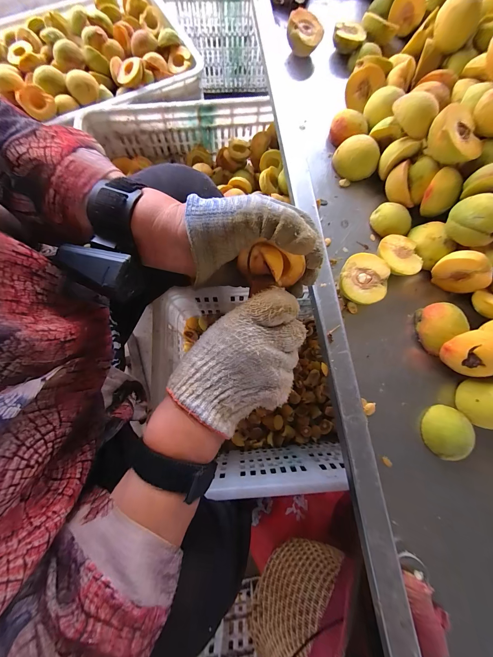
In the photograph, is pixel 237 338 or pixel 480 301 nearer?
pixel 237 338

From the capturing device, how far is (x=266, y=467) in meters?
0.481

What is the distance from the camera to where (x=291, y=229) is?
0.605 ft

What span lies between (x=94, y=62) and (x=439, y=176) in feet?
2.539

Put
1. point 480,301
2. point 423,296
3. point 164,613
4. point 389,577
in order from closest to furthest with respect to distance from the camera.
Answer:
point 164,613 < point 389,577 < point 480,301 < point 423,296

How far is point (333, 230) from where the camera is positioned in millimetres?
384

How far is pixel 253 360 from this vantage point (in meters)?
0.197

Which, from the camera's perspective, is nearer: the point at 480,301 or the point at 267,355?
the point at 267,355

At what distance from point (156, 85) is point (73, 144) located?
1.887 ft

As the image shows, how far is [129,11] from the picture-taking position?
2.098 feet

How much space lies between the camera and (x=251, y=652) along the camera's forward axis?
1.479 feet

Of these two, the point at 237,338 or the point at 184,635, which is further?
the point at 184,635

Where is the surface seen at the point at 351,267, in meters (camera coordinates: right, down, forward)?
(0.133, -0.077, 0.330)

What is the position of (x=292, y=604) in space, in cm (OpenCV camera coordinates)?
(6.3, 37.7, 35.8)

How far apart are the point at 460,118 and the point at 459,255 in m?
0.175

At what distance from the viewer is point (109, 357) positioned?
10.22 inches

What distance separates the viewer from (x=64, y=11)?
2.086 ft

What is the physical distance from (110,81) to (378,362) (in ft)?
2.744

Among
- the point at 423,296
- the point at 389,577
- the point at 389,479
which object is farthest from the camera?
the point at 423,296

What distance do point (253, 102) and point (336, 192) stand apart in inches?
15.53

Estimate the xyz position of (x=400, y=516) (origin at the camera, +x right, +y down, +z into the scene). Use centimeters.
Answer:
(17.3, 21.1, 29.3)

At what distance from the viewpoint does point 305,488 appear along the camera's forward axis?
40.6cm

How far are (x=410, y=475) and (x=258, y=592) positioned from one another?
0.292m
